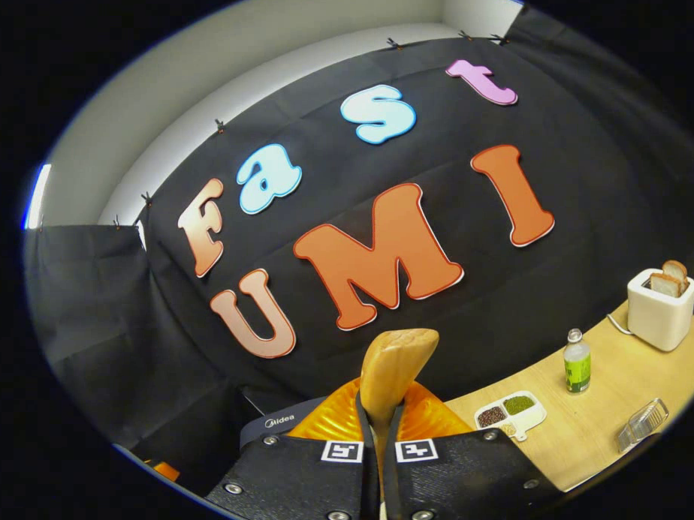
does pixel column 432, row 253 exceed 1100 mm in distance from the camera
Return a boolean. false
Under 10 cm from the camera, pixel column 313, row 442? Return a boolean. true
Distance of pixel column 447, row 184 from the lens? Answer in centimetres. Maybe 55 cm.
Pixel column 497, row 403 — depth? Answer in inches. Maybe 17 in.
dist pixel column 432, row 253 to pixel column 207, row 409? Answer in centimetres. Roughly 104 cm.
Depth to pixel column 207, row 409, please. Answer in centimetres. I'd say 65 cm.
